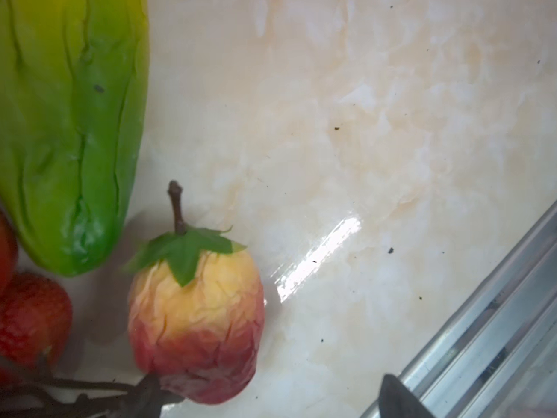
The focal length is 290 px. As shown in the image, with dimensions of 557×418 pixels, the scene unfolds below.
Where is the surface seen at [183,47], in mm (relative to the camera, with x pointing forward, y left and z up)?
(136, 44, 69)

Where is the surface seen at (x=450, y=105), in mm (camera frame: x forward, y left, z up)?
(181, -103, 57)

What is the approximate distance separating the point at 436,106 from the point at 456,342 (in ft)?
0.448

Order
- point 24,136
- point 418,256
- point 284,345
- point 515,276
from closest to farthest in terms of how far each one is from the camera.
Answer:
point 24,136 < point 284,345 < point 418,256 < point 515,276

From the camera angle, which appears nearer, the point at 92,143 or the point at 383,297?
the point at 92,143

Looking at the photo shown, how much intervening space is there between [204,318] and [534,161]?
23.2cm

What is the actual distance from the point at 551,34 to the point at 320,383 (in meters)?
0.260

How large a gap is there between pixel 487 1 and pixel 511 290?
172 mm

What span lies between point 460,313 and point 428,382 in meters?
0.044

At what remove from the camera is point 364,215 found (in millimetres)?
162

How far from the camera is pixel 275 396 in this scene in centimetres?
14.5

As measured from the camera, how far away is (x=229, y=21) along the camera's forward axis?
14.3 cm

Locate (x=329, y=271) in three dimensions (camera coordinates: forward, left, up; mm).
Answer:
(155, -27, -32)

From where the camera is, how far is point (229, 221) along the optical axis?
0.140m

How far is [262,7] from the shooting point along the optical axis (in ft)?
0.484

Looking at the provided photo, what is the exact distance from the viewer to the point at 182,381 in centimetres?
9.7

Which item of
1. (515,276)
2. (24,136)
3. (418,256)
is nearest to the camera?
(24,136)

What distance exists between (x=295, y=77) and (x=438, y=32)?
96 mm

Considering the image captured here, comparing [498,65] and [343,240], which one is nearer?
[343,240]

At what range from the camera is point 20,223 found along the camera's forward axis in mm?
77

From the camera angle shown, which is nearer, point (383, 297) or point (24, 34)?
point (24, 34)

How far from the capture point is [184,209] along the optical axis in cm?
13.4

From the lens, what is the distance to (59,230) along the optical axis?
7.9 centimetres
